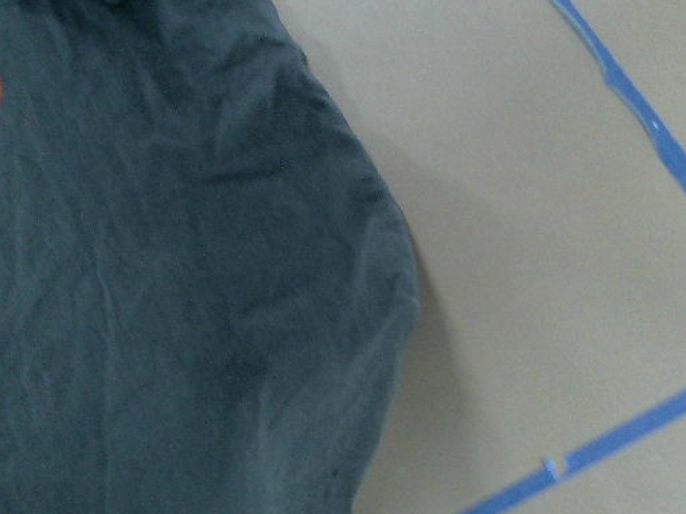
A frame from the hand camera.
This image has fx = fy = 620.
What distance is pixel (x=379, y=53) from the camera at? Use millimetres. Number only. 322
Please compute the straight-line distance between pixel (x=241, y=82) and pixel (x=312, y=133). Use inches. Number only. 2.0
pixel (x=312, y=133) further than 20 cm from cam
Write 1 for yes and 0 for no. 1
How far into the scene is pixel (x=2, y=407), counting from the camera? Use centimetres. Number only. 37.7
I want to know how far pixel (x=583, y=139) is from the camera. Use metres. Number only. 0.302
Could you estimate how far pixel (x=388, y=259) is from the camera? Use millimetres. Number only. 317
